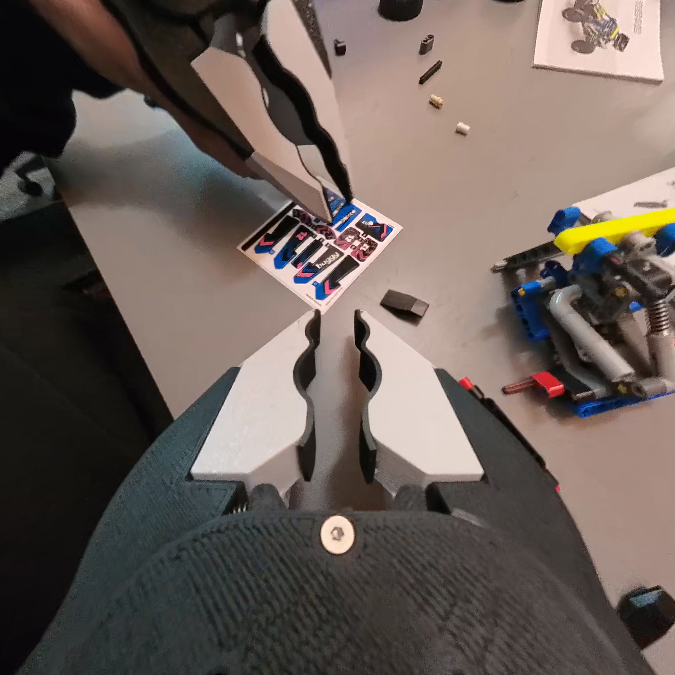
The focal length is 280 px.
Q1. Would you say the grey tabletop seen at (456, 204) is behind the surface at (647, 589), depth-wise, from the camera's view? Yes or no?
A1. yes

Q2. Tell me how far into the scene the surface at (147, 49) sits, measured from the camera.
A2. about 11.9 centimetres

Q3. How far does the small black wedge-shaped plastic brick seen at (404, 301) lie from the point of view of this shot?
A3. about 17.1 centimetres

Q4. What's the depth of the surface at (616, 140) in this frame?
A4. about 21.8 centimetres

Q5. Tell me the distance between the surface at (588, 317) and the grey tabletop seen at (456, 204).
A5. about 11.0 centimetres

Q6. Next, the distance between the surface at (616, 140) and the small black wedge-shaped plastic brick seen at (404, 301).
A6. about 22.3 centimetres

